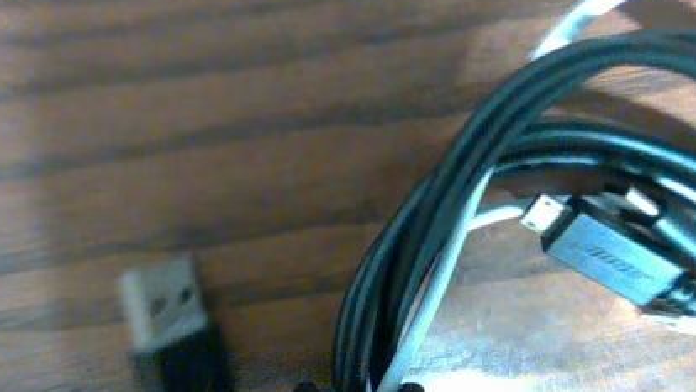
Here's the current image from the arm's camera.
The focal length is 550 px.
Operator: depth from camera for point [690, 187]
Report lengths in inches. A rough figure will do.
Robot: about 4 in
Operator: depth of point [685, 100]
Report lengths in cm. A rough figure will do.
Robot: about 10 cm
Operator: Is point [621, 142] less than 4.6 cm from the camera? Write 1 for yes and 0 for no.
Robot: 0
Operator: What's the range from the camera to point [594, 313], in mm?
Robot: about 106 mm
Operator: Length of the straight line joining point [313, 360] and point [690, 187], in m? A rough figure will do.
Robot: about 0.08 m
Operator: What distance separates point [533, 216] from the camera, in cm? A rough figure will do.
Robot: about 10 cm
